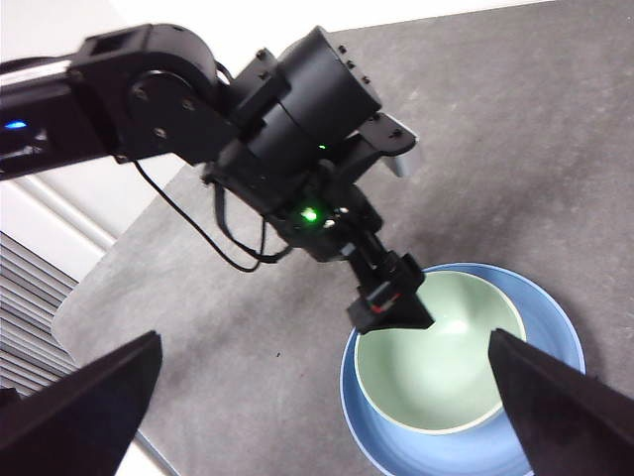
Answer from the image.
What three-part shift, in the hand's frame, reaches the blue plate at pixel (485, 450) (centimetres)? No need to be exact. Answer in JSON. Use signs: + is right and up and forward.
Answer: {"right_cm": 12, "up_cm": -21, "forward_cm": 16}
vertical offset of the green bowl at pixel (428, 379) from the tool axis in the gripper's own frame (centimetres)? No need to be exact. Answer in JSON. Use signs: + is up.
Answer: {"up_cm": -19}
Could you work out how far sideways the hand needs to shift to line up with the green bowl (centimetres)? No need to be exact. Answer in JSON. Positive means right.
Answer: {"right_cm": 9}
